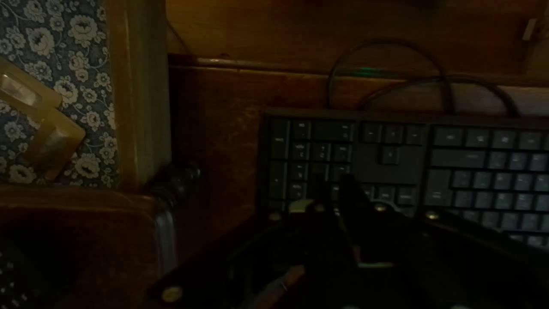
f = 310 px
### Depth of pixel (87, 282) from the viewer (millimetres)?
Roughly 222 millimetres

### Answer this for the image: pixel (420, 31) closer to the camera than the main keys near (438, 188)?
No

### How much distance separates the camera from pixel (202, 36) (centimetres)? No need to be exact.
Roughly 114 centimetres

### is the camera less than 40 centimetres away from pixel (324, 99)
Yes

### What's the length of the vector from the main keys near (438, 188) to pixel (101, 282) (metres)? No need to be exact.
Roughly 0.29 metres

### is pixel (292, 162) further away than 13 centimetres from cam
Yes

